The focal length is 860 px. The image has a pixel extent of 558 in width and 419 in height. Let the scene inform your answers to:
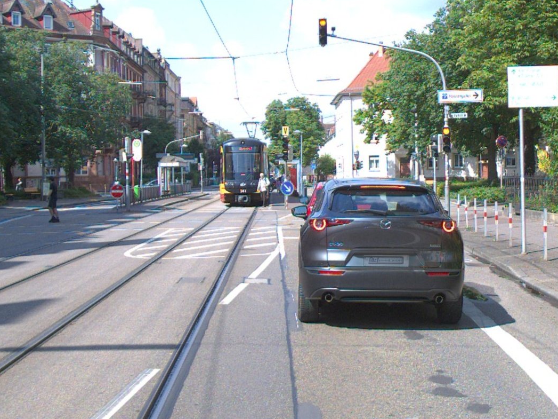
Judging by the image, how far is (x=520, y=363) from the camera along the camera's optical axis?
7292 mm

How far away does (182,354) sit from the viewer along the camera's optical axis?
7698mm

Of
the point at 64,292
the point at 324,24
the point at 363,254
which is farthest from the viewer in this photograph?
the point at 324,24

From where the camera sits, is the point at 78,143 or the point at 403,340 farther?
the point at 78,143

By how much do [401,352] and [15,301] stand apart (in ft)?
18.4

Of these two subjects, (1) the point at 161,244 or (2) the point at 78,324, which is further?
(1) the point at 161,244

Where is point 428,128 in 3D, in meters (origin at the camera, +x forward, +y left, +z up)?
(48.62, -8.55, 4.39)

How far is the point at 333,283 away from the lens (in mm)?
8679

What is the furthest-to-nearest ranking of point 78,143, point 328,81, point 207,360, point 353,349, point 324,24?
1. point 78,143
2. point 328,81
3. point 324,24
4. point 353,349
5. point 207,360

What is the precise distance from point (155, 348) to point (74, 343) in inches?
37.5

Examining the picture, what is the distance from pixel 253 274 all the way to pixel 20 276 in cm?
385

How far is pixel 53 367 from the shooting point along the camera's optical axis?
7.31 m

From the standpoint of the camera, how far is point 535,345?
813 cm

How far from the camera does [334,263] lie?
8.73 m

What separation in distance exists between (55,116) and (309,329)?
2380 inches

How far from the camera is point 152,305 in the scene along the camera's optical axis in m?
10.6

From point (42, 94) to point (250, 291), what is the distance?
50933mm

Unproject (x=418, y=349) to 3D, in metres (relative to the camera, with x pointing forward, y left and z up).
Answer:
(7.90, -1.28, -1.23)

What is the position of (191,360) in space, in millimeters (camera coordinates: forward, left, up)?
(7356, 732, -1202)

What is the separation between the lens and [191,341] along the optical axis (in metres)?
8.40

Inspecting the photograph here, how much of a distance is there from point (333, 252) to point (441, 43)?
38261 millimetres

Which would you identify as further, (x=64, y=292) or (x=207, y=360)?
(x=64, y=292)

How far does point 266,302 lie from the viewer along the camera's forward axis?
426 inches
